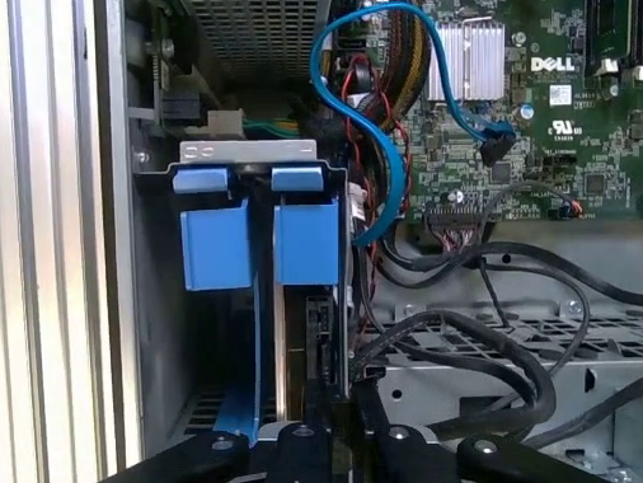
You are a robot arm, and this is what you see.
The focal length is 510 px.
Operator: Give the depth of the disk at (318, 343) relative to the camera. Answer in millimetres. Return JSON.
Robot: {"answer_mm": 171}
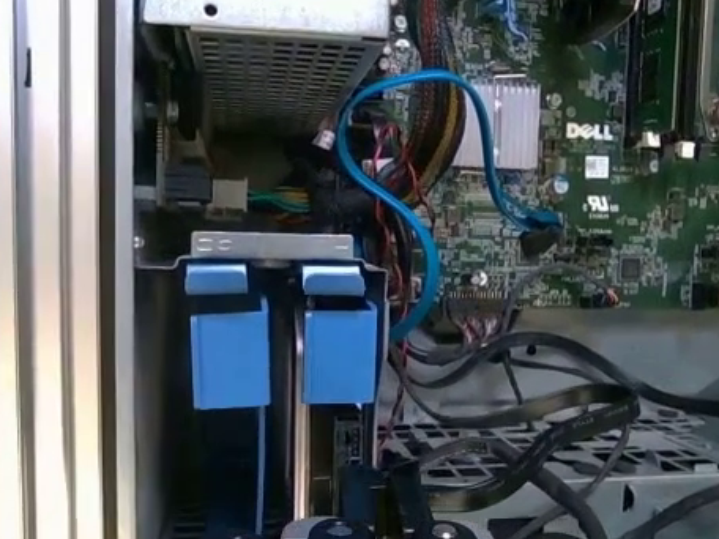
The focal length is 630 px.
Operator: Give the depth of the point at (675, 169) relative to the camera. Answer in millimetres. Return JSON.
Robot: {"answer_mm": 344}
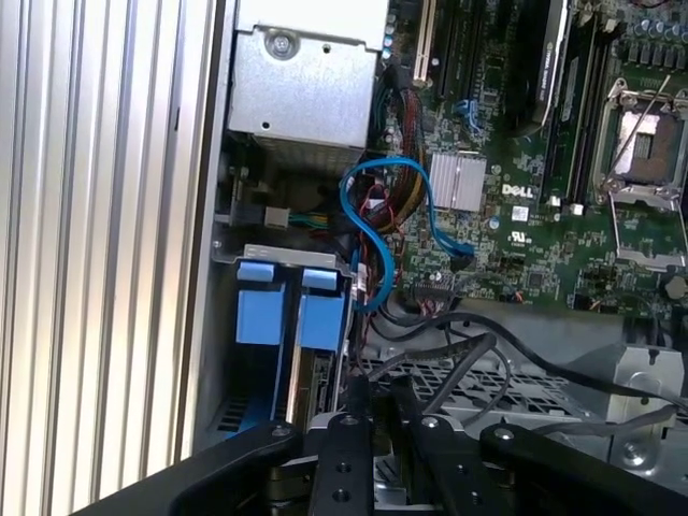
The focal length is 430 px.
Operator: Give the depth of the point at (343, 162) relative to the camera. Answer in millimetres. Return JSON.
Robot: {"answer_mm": 241}
